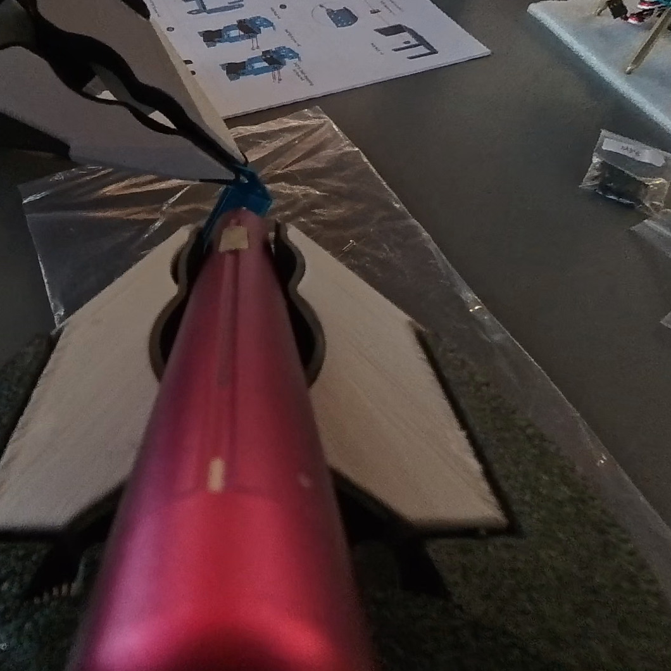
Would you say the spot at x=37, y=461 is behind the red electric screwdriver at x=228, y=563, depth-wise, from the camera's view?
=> yep
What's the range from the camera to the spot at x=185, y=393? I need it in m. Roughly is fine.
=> 0.06 m.
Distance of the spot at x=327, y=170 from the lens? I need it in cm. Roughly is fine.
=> 27 cm from the camera.
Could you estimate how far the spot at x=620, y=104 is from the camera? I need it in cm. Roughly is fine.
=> 34 cm, roughly.
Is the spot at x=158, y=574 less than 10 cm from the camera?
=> yep
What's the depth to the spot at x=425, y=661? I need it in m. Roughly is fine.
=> Around 0.05 m.
